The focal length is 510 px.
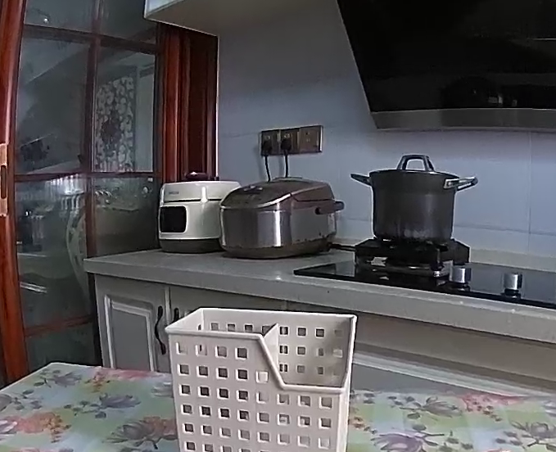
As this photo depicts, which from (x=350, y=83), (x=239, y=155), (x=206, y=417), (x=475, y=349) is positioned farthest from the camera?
(x=239, y=155)

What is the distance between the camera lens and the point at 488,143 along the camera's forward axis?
129.7 centimetres

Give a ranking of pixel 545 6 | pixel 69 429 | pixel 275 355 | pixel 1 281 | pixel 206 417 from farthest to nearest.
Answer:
pixel 1 281 → pixel 545 6 → pixel 69 429 → pixel 275 355 → pixel 206 417

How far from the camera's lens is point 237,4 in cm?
158.9

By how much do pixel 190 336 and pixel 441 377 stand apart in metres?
0.572

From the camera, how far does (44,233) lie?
1.568 m

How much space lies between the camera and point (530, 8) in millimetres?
983

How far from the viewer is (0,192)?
54.33 inches

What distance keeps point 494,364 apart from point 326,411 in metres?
0.496

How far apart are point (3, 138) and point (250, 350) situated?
4.410ft

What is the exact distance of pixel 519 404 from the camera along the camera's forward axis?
57.7 centimetres

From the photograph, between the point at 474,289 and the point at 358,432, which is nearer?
the point at 358,432

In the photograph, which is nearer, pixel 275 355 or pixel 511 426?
pixel 275 355

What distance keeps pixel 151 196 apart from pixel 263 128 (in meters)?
0.510

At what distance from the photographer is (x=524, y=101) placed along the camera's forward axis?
112.0 cm

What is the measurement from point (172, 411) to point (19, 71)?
4.290 ft

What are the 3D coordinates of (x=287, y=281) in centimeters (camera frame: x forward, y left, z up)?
(99.5, -1.8, -10.9)

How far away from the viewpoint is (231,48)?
6.219 feet

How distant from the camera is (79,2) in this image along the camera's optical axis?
5.272ft

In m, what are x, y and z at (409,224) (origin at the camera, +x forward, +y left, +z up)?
(1.080, -0.285, 0.008)

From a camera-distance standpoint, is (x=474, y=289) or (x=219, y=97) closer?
(x=474, y=289)

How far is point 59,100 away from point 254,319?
4.717 feet

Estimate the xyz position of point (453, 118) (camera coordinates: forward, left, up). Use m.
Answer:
(1.266, -0.453, 0.299)
